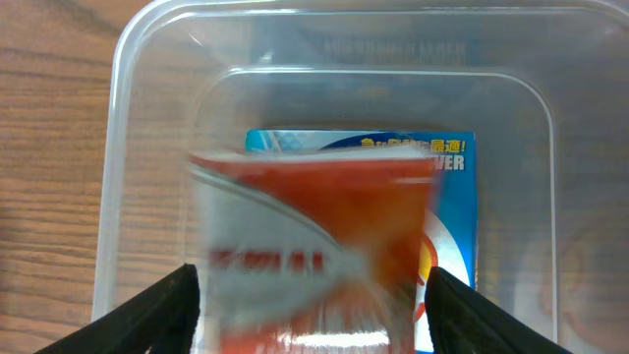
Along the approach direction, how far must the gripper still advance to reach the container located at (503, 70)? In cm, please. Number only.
10.5
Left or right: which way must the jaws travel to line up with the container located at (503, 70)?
right
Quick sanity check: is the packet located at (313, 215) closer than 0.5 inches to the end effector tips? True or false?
False.
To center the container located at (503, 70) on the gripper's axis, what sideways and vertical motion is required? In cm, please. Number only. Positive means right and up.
10.1, 5.2
